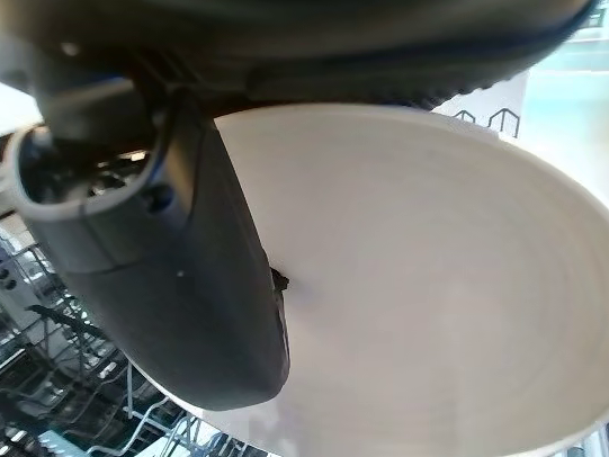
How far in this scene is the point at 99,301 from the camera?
0.06 metres

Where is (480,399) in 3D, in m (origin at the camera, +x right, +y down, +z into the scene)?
(0.075, 0.073, 0.144)

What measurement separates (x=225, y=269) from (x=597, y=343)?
0.388 ft

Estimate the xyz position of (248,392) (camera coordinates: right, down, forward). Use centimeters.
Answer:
(-1.4, 4.0, 8.0)

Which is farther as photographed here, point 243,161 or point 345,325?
point 345,325

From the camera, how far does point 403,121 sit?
0.07m

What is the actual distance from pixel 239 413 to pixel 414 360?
0.10 metres

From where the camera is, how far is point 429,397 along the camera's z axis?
0.16 metres

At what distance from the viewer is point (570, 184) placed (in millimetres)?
84

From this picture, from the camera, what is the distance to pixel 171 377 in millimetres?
73

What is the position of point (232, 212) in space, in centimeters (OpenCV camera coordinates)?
(-1.3, -0.3, 6.0)

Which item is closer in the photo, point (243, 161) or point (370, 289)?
point (243, 161)

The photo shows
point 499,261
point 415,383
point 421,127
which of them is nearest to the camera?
point 421,127

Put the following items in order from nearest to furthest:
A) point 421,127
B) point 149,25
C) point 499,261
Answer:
point 149,25
point 421,127
point 499,261

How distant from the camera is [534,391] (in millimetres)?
129

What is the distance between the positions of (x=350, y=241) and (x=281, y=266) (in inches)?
1.18

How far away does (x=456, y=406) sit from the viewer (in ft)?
0.49

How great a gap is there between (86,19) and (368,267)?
0.10 metres

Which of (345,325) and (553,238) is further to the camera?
(345,325)

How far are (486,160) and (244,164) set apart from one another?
0.06m

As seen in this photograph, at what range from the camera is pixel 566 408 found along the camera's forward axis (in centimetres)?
12.1

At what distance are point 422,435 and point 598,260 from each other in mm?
113

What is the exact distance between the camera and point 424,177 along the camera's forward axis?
0.296 ft
